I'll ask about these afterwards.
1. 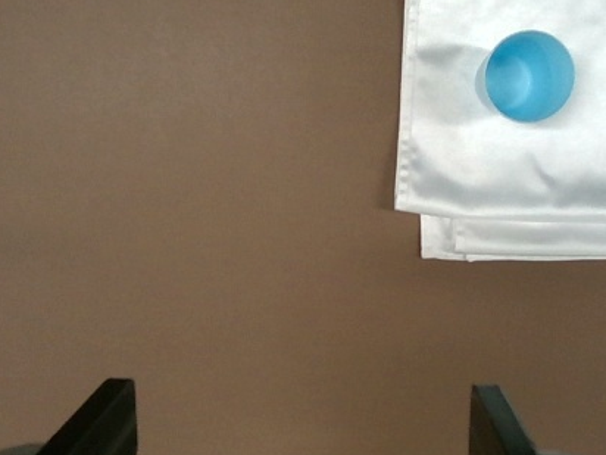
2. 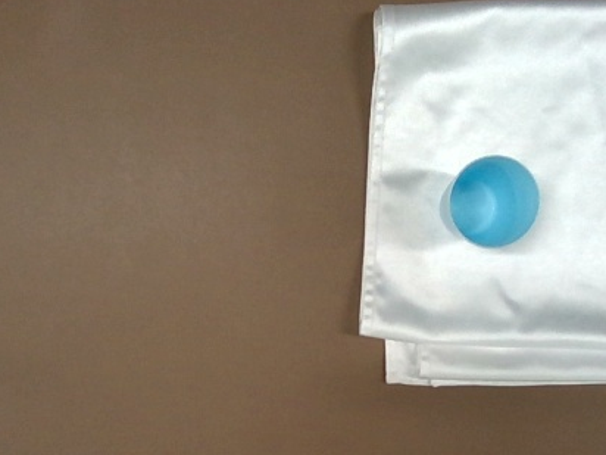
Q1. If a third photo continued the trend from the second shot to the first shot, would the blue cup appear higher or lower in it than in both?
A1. higher

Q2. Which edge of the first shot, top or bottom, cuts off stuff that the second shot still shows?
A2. top

